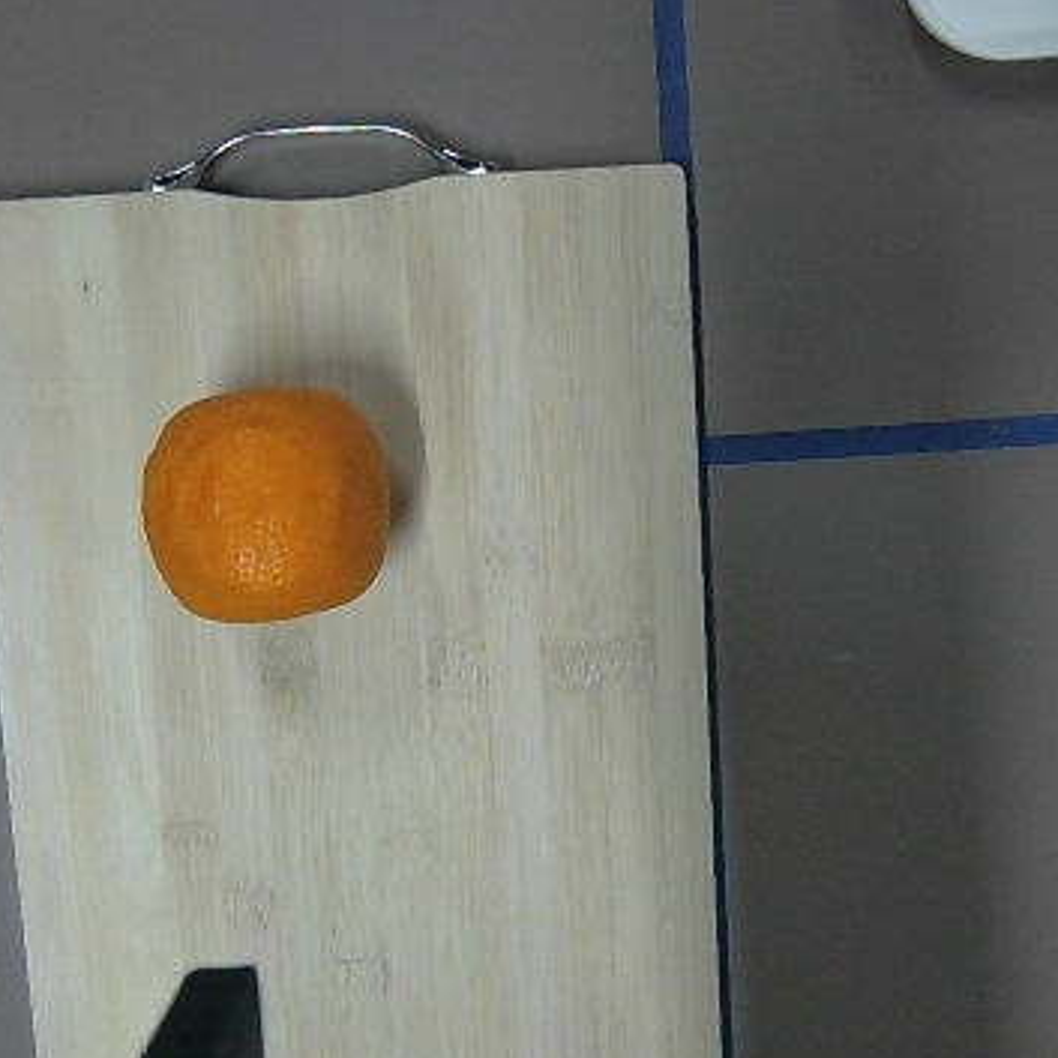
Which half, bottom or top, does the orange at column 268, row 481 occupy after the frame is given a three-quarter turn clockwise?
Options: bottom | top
bottom
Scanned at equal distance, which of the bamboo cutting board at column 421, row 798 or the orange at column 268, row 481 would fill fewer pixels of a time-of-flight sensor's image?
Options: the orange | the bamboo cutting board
the orange
